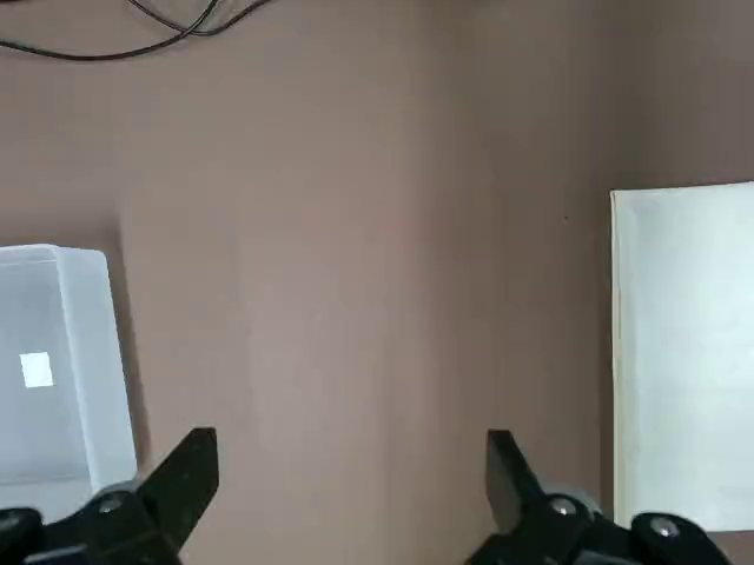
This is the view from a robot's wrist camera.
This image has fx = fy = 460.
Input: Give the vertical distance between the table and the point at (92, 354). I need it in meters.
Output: It's 0.070 m up.
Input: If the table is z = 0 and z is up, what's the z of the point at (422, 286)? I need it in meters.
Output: Its height is 0.000 m.
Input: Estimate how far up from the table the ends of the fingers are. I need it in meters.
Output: The drop is 0.437 m.
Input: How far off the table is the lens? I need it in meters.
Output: The camera is at 0.588 m.
